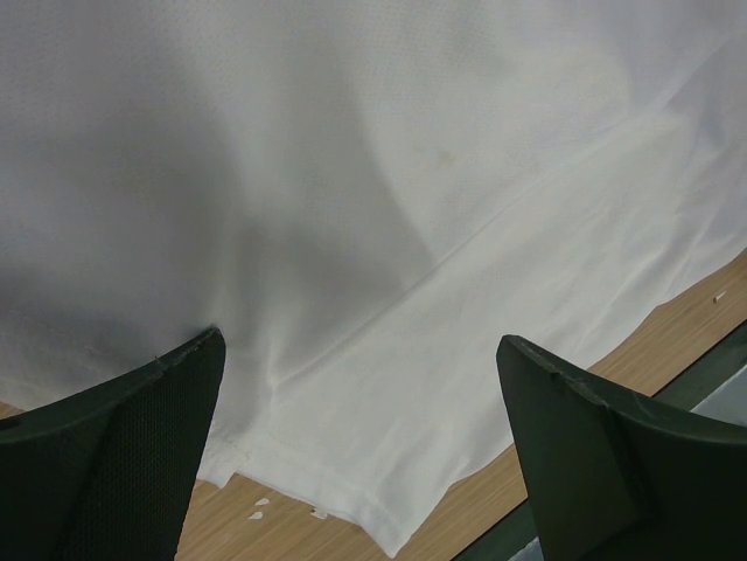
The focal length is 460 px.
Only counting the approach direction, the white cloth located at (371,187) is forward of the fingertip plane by 4cm.
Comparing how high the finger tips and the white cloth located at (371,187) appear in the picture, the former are lower.
